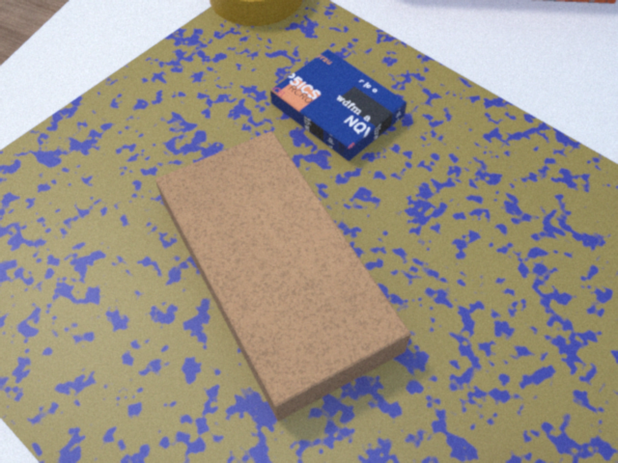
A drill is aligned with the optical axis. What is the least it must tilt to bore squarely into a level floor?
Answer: Approximately 32°
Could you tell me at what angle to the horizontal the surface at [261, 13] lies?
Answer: Approximately 90°
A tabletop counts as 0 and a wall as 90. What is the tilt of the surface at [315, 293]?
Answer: Approximately 0°
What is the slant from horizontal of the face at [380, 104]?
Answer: Approximately 0°
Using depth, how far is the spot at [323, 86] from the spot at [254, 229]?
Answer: Approximately 108 mm
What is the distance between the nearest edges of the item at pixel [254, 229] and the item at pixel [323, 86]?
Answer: Approximately 26 mm
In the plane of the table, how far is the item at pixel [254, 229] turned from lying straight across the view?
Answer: Approximately 61°
